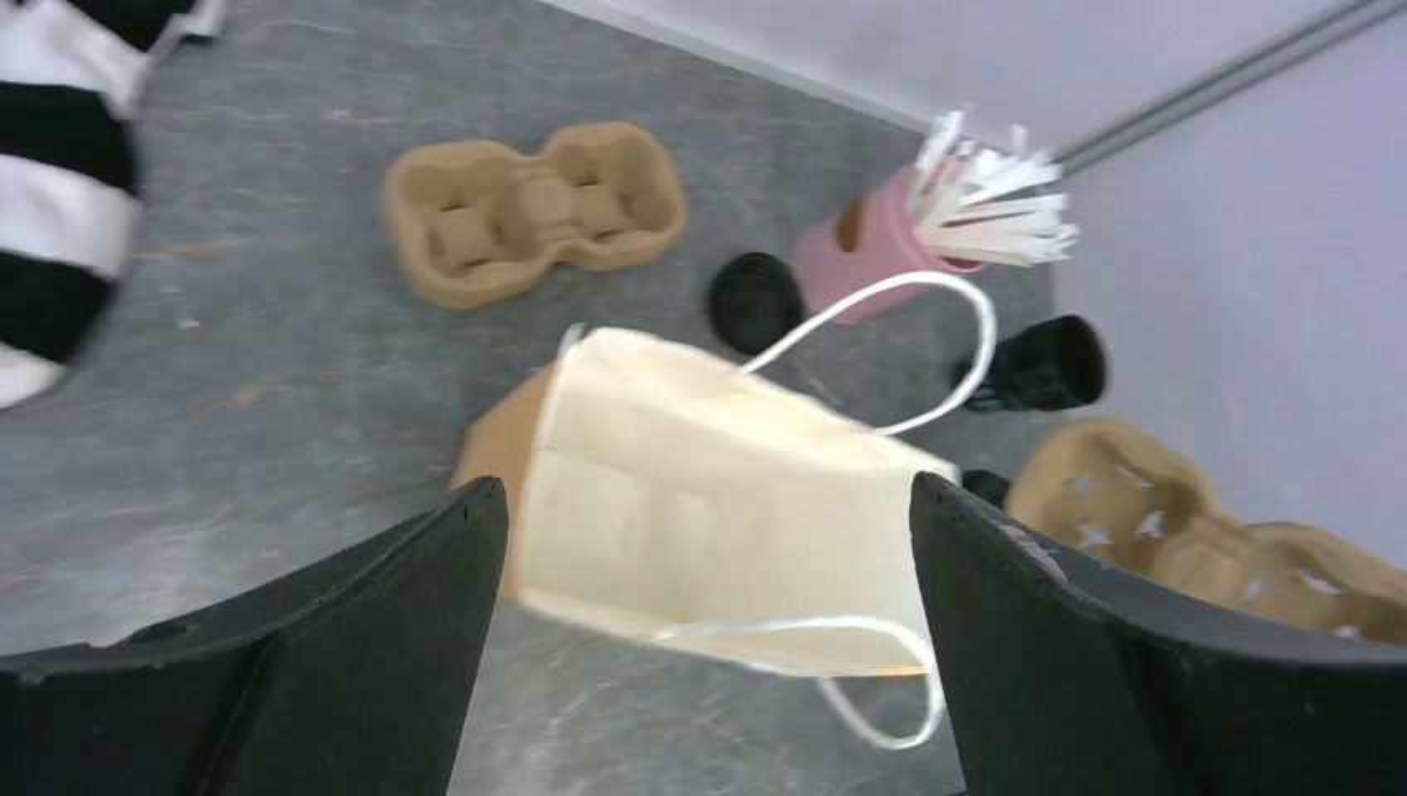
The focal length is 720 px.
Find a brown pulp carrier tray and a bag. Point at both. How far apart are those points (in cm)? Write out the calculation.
Brown pulp carrier tray: pixel (500, 211), depth ≈ 52.5 cm
Bag: pixel (710, 496), depth ≈ 56.1 cm
Offset across the image ≈ 26.4 cm
Depth offset = 56.1 − 52.5 = 3.6 cm
Distance = √(offset across the image² + depth offset²) = √(26.4² + 3.6²) = 26.6 cm
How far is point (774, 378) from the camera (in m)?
0.666
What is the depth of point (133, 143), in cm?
45.0
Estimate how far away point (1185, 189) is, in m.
0.801
